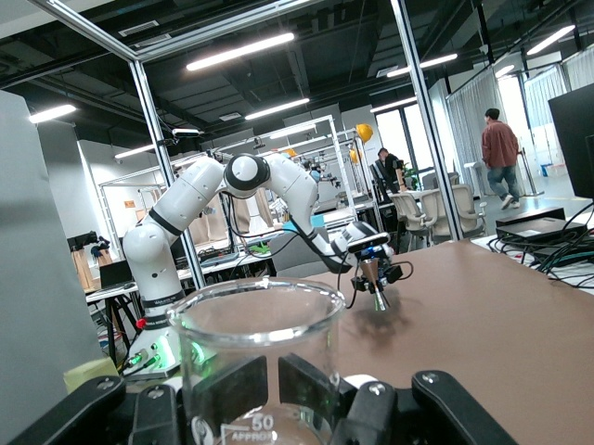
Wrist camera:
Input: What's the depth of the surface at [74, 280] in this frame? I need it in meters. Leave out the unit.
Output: 1.73
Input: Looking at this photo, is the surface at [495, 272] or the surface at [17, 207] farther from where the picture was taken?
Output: surface at [17, 207]
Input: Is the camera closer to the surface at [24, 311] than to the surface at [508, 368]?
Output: No.
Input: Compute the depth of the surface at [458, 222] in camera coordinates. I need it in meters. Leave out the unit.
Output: 1.52
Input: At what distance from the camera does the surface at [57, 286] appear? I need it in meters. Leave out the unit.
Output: 1.60
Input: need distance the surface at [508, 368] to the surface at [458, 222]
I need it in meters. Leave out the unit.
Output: 1.01
